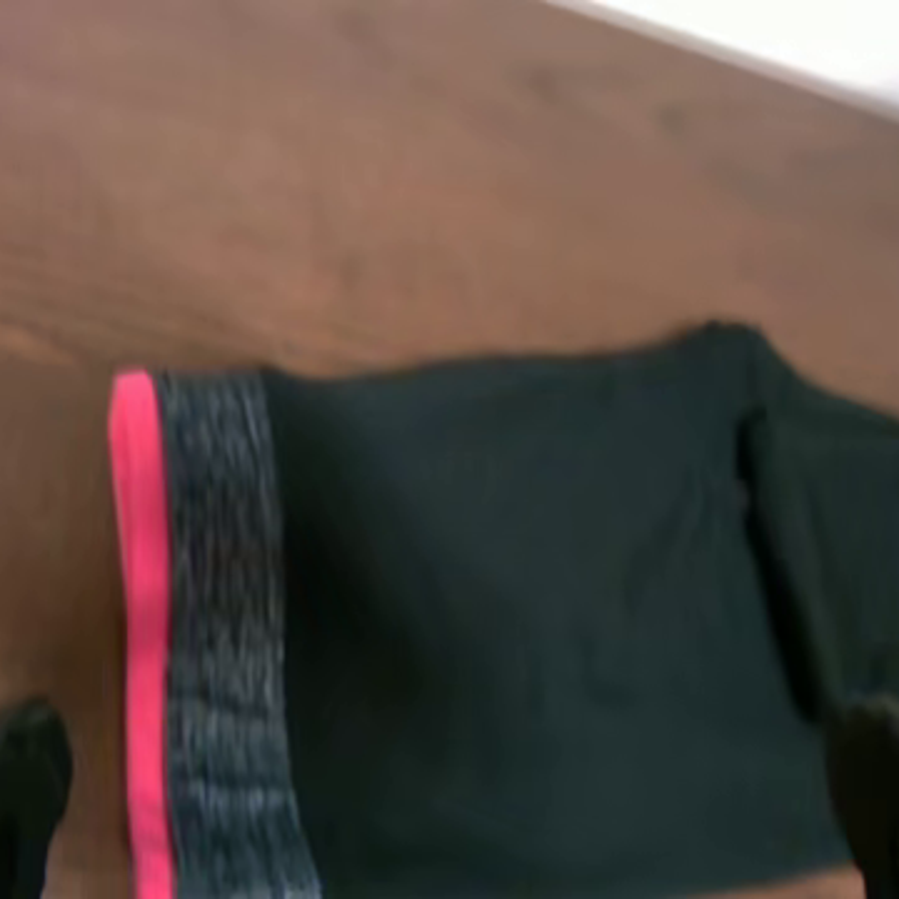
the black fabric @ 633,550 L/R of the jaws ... Right
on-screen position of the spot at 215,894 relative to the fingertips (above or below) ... Below
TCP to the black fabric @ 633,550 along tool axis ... 21.2 centimeters
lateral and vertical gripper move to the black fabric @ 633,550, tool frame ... Right by 7.4 centimeters, then down by 11.2 centimeters
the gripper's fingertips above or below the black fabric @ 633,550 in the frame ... Below
